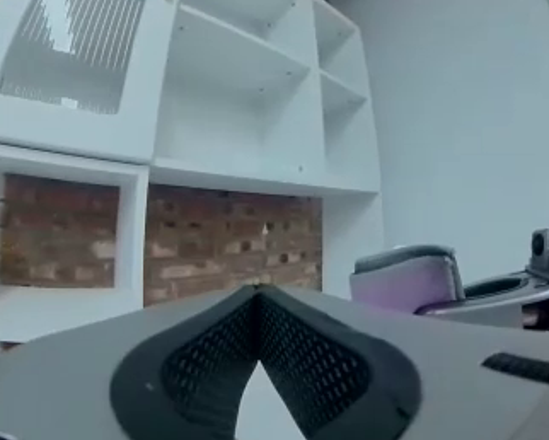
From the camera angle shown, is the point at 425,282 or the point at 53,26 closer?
the point at 425,282

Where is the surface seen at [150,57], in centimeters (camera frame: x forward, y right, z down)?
(33.7, -20.5, -25.9)

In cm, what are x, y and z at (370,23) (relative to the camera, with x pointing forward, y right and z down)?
(108.6, 54.9, -103.2)

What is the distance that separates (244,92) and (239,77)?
3.61 inches

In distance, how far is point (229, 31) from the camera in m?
0.46

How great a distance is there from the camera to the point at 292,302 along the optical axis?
101mm

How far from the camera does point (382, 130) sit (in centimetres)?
113.0

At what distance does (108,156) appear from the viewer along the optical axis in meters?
0.32

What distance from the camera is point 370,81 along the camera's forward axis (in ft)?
3.75

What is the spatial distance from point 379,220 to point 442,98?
62.9 cm

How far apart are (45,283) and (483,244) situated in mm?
1390

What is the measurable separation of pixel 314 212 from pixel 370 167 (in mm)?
351

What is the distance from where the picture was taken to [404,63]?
39.42 inches

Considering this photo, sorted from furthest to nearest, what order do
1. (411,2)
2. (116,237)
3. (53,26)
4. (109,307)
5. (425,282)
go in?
(411,2) → (116,237) → (109,307) → (53,26) → (425,282)

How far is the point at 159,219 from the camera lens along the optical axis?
68.7 centimetres

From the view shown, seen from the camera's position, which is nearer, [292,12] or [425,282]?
[425,282]

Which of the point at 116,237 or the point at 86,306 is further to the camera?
the point at 116,237

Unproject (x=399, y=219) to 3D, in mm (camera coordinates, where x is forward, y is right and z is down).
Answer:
(1115, 559, 13)

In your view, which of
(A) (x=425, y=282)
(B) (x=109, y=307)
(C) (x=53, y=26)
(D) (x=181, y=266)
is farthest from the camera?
(D) (x=181, y=266)

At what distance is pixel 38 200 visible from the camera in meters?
0.48

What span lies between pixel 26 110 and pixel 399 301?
46.8 cm

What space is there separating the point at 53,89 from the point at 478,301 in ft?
1.70

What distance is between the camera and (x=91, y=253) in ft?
1.89
